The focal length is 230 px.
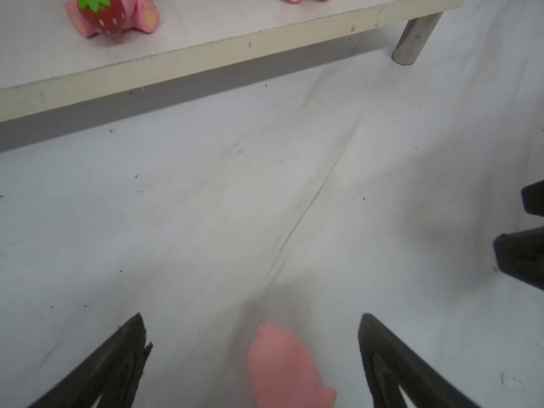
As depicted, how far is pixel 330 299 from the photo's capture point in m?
0.137

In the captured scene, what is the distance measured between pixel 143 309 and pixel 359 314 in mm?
122

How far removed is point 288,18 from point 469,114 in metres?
0.184

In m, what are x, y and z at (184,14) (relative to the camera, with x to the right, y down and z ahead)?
(-0.057, -0.116, 0.142)

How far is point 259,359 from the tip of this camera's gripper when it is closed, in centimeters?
3.5

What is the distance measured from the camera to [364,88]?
22.4 centimetres

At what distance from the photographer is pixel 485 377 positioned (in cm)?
12.9

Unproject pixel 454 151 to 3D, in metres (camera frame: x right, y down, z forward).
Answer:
(0.146, -0.040, 0.197)

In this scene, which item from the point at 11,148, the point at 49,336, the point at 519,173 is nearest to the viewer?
the point at 49,336

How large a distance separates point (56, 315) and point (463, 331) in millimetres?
225

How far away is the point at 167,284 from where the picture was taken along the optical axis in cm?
13.0

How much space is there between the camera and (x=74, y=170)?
15.7 cm

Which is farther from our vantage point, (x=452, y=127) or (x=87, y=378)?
(x=452, y=127)

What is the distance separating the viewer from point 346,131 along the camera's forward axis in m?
0.196

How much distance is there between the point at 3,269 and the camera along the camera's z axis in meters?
0.124

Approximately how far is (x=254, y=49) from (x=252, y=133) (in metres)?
0.057

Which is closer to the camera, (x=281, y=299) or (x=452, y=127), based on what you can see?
(x=281, y=299)

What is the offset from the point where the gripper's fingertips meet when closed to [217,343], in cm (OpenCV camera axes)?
(-2.2, 2.1, 2.5)

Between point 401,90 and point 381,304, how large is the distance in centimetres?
18.8

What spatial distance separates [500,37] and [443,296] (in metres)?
0.319

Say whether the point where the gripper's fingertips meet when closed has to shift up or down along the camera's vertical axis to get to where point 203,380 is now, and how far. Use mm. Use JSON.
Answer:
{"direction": "down", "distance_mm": 34}

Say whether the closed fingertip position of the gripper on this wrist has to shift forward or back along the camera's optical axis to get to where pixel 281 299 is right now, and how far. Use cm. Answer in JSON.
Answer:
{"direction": "forward", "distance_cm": 3.8}

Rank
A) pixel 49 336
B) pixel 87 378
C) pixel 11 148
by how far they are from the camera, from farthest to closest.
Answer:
pixel 11 148
pixel 49 336
pixel 87 378

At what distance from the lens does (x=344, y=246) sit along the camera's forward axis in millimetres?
151

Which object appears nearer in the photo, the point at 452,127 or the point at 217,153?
the point at 217,153

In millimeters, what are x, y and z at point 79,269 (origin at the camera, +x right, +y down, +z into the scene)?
(-115, 37, 128)

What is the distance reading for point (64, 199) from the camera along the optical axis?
146 millimetres
